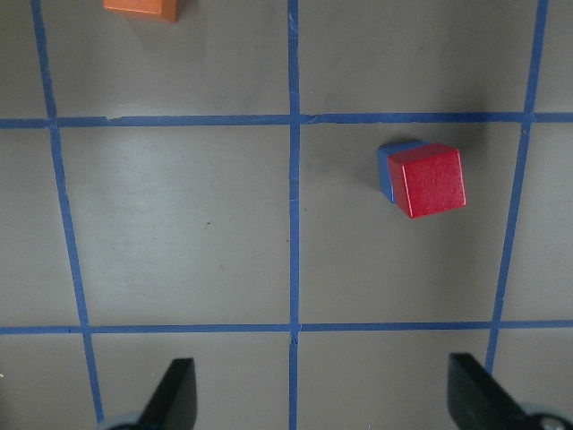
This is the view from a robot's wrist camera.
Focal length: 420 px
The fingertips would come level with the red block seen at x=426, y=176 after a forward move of 192 mm.
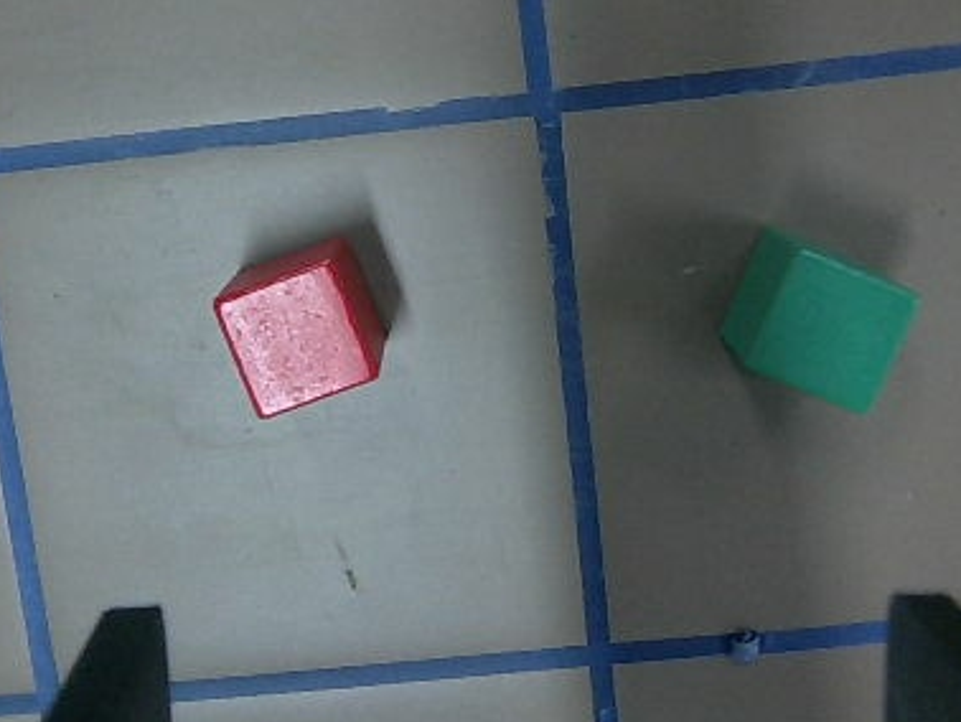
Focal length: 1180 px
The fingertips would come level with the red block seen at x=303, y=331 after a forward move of 276 mm.
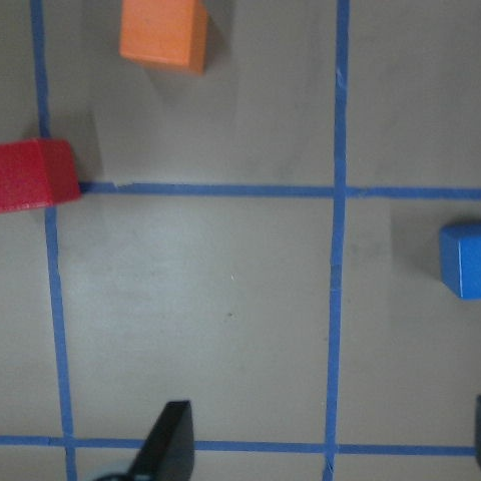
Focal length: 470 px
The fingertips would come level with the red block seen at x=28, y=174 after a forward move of 192 mm.
